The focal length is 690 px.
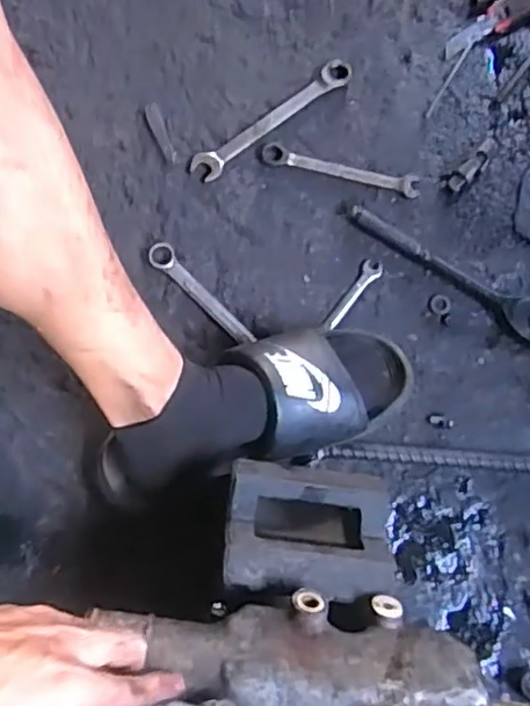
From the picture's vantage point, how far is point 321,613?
0.46m

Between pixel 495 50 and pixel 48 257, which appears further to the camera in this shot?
pixel 495 50

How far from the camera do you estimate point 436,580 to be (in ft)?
2.17

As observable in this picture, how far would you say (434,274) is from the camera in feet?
2.41

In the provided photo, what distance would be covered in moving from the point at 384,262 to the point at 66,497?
1.329 ft

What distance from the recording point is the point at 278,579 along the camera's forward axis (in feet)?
1.61

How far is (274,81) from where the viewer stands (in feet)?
2.57

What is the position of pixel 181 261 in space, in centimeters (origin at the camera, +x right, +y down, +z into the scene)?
(-9.0, -9.8, 72.1)

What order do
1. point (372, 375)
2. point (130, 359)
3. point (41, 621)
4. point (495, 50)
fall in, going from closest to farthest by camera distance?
point (41, 621)
point (130, 359)
point (372, 375)
point (495, 50)

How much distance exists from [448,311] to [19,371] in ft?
1.47

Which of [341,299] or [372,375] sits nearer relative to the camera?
[372,375]

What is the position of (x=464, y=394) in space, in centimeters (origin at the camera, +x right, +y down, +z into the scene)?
(19.8, 4.1, 71.2)

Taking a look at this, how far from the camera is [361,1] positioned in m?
0.82

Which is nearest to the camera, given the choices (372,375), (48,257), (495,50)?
(48,257)

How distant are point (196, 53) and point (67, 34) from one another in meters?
0.23

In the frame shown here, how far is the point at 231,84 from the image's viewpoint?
786mm

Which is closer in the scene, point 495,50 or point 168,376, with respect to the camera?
point 168,376

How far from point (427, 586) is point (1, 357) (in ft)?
1.54

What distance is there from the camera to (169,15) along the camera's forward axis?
0.90 metres

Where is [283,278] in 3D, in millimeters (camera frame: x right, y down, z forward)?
(18, -80, 737)

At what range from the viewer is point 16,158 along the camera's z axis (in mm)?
414

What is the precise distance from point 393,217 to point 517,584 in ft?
1.26

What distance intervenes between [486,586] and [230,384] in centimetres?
31.1
